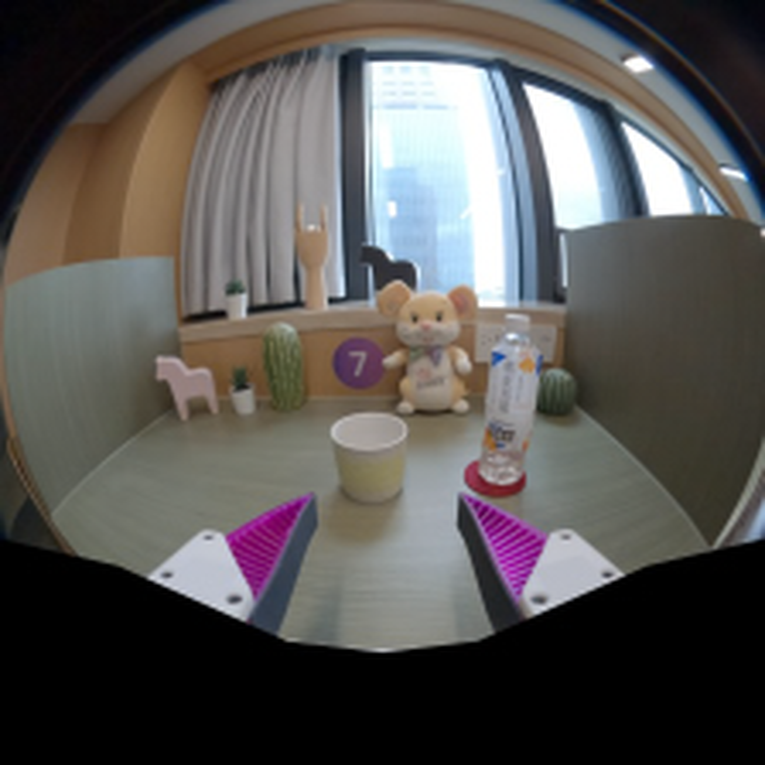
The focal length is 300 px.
Question: width check, the pale cream cup at x=377, y=455 vs 5 centimetres: is it wider
Answer: Yep.

Question: Check which of the green ball at x=554, y=394 and the pale cream cup at x=377, y=455 is farther from the camera.
Answer: The green ball.

